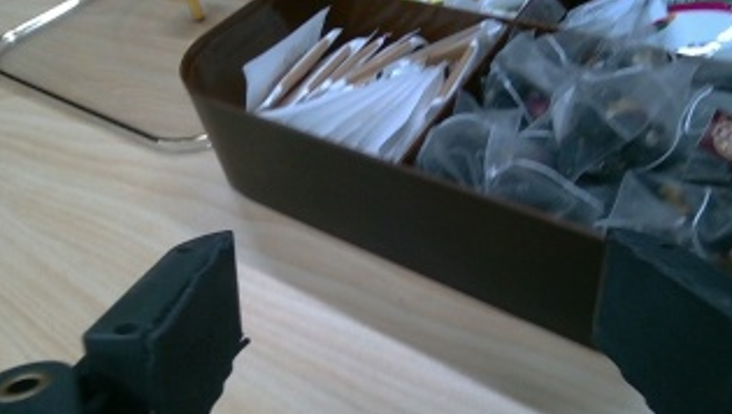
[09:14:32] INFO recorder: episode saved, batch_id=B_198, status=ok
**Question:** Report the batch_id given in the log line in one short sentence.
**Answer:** The batch_id is B_198.

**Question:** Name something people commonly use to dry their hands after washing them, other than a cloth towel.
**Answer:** A paper towel

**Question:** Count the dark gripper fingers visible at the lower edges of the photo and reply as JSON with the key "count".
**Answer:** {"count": 2}

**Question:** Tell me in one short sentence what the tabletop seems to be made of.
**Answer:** The tabletop seems to be made of light wood or a wood-look laminate.

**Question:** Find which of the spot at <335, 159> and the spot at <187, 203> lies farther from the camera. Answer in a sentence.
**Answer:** My answer is the spot at <187, 203>.

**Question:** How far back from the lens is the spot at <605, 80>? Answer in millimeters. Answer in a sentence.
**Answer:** I'd estimate 182 millimetres.

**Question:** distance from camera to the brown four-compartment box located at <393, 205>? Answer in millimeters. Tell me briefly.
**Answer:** Roughly 193 millimetres.

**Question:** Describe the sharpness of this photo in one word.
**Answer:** Blurry

